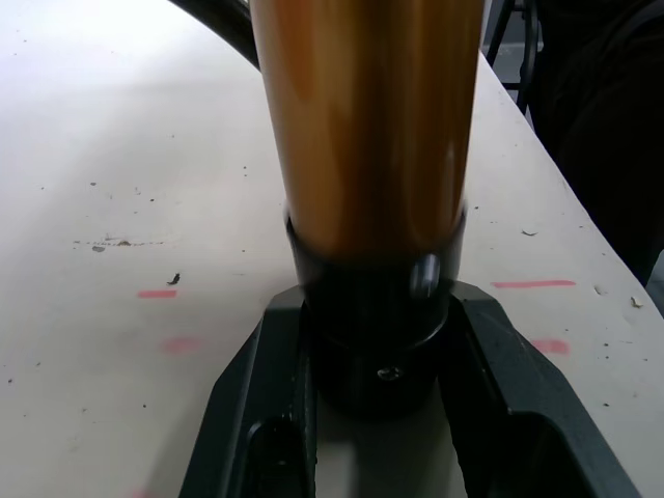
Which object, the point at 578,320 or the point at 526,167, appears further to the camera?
the point at 526,167

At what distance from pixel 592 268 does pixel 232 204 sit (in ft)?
0.367

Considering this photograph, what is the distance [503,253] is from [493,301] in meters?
0.049

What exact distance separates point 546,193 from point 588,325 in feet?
0.178

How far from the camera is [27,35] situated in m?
0.281

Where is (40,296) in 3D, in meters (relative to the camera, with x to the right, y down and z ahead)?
(-0.082, 0.014, 0.114)

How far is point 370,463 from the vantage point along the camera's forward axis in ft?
0.264

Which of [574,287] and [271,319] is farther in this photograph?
[574,287]

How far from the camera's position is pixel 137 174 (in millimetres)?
155

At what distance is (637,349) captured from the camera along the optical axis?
94 millimetres

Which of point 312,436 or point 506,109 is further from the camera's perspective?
point 506,109

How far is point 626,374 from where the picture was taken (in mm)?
90

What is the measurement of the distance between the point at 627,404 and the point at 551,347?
1.8cm

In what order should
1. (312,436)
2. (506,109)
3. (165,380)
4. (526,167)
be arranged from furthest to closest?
(506,109), (526,167), (165,380), (312,436)

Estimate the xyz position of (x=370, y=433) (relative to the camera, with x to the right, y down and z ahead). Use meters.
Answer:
(0.008, 0.039, 0.084)

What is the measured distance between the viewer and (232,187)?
0.478 feet

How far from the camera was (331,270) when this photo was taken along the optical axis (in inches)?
2.48

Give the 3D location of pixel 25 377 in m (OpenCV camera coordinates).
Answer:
(-0.073, 0.031, 0.095)

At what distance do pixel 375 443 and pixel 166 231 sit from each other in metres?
0.090

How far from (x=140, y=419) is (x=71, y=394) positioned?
0.76 inches

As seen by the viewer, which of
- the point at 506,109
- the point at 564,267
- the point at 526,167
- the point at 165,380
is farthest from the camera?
the point at 506,109

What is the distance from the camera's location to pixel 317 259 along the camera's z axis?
0.063 metres

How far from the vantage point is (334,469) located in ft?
0.261
